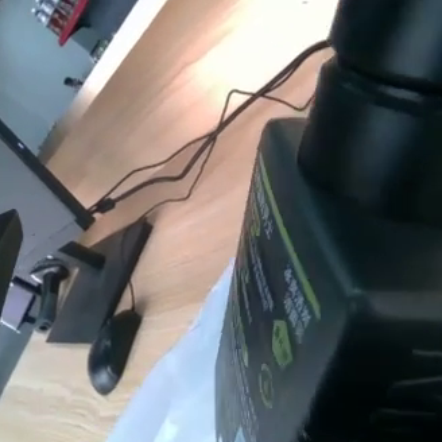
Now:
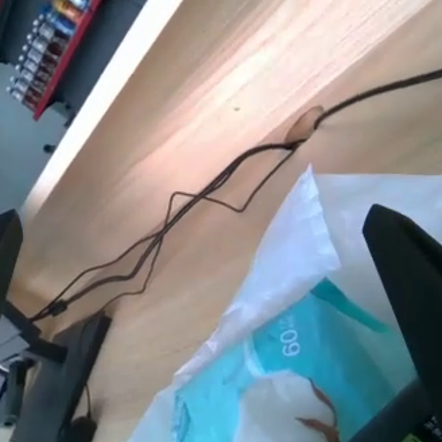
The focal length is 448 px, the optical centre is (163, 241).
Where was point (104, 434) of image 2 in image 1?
[150, 325]
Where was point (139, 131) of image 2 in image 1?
[196, 26]
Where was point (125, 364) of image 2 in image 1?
[172, 262]
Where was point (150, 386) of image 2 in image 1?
[200, 277]
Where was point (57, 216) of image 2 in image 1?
[99, 123]
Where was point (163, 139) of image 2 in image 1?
[221, 35]
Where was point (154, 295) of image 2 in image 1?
[202, 197]
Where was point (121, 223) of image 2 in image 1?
[165, 132]
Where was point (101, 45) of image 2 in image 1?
out of view
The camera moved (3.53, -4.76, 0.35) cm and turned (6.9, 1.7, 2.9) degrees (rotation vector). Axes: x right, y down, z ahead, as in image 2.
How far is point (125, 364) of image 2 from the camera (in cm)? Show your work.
Same point in image 1: (172, 262)
Lens distortion: small
Corrected for the turn = (172, 262) rotated by (-6.9, -1.7, -2.9) degrees = (161, 316)
Parallax in y = 316 - 364 = -48 px
Pixels from centre = 316 - 241 = 75 px
Depth = (focal length · move down - pixels from centre · move ahead) / parallax = (448 · (-4.76) - 75 · 0.35) / (-48) = (-2132.48 - 26.25) / (-48) = -2158.73 / (-48) = 45.0 cm
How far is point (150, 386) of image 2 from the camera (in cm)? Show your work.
Same point in image 1: (200, 277)
Lens distortion: small
Corrected for the turn = (200, 277) rotated by (-6.9, -1.7, -2.9) degrees = (190, 330)
Parallax in y = 330 - 386 = -56 px
Pixels from centre = 330 - 241 = 89 px
Depth = (focal length · move down - pixels from centre · move ahead) / parallax = (448 · (-4.76) - 89 · 0.35) / (-56) = (-2132.48 - 31.15) / (-56) = -2163.63 / (-56) = 38.6 cm
